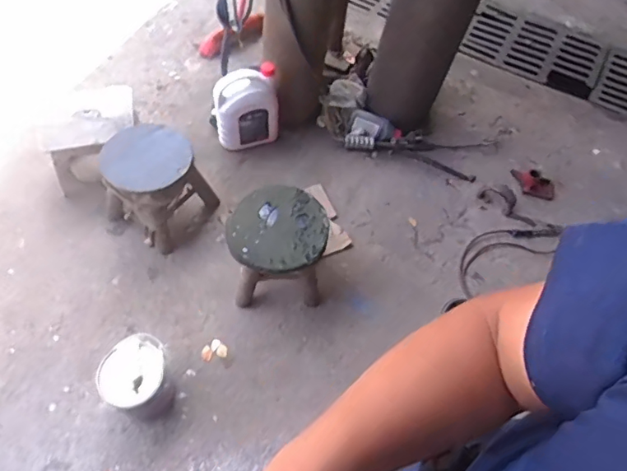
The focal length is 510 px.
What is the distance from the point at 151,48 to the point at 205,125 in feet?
1.473

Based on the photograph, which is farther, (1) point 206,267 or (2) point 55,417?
(1) point 206,267

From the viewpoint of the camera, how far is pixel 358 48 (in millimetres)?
2098

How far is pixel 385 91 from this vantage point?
1.938 metres

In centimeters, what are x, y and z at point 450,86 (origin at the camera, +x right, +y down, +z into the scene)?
(57.6, -62.7, 216.1)

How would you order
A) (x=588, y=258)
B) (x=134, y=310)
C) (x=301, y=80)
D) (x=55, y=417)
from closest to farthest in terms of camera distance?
(x=588, y=258) < (x=55, y=417) < (x=134, y=310) < (x=301, y=80)

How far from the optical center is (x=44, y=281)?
5.142 ft

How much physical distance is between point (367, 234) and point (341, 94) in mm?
552

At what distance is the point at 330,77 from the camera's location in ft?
6.496

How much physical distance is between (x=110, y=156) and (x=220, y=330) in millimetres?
575

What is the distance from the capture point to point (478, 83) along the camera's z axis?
2.241 metres

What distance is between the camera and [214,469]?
1.307 metres

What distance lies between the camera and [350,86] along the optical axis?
76.62 inches

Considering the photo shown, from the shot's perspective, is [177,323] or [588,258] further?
[177,323]

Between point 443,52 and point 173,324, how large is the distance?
1.296 meters

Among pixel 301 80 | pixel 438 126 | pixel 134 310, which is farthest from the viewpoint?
pixel 438 126

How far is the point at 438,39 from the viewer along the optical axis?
1.764m

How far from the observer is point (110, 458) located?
1303mm

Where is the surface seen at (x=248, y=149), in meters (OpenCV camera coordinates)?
(-0.234, -0.312, 1.866)

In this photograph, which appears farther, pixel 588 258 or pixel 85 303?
pixel 85 303

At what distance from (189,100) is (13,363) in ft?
3.777

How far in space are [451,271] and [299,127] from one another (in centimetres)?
86.1

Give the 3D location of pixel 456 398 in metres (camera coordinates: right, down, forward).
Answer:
(0.100, 0.114, 0.359)
